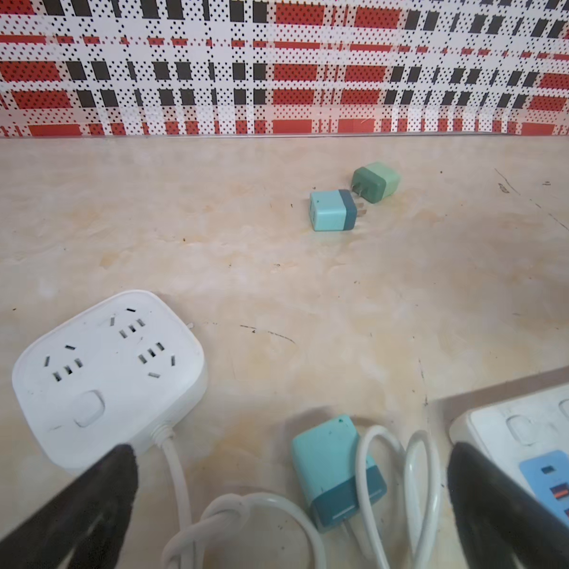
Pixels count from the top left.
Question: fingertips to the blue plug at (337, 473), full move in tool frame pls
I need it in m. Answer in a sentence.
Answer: The fingertips will meet the blue plug at (337, 473) after a gripper-frame move of 0.027 metres to the right, 0.081 metres down and 0.052 metres forward.

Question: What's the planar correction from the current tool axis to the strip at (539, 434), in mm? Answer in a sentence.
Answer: To center the strip at (539, 434) on the tool axis, the gripper moves 153 millimetres to the right and 78 millimetres down.

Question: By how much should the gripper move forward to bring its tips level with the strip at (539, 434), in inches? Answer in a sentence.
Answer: The gripper's remaining advance to be level with the strip at (539, 434) is 2.8 inches.

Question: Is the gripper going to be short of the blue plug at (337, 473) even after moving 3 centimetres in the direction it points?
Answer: yes

